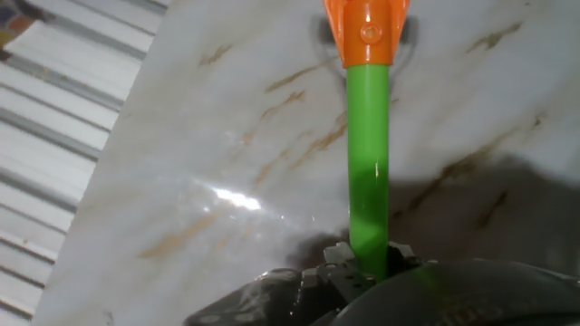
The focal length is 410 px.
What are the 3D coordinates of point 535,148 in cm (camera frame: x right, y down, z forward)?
(20.4, -1.5, 35.2)

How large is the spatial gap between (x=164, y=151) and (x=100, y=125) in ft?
0.195

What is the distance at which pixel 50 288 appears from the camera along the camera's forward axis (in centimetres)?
33.8

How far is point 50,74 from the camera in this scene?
0.355 meters

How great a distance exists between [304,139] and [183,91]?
0.370ft

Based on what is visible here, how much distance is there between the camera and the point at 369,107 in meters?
0.174

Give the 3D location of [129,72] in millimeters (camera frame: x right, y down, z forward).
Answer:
(-144, -80, 355)

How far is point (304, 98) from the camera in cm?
35.4

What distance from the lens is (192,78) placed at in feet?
1.164

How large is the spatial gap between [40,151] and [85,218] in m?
0.070

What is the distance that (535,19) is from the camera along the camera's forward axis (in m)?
0.362

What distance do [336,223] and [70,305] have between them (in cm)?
22.9

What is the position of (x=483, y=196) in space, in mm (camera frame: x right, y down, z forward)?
(158, 26, 348)

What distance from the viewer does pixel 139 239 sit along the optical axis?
0.342 meters

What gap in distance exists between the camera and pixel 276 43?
1.176ft

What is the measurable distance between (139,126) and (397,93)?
22.3 cm

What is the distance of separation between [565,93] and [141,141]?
0.366m

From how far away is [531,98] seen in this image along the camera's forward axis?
356mm
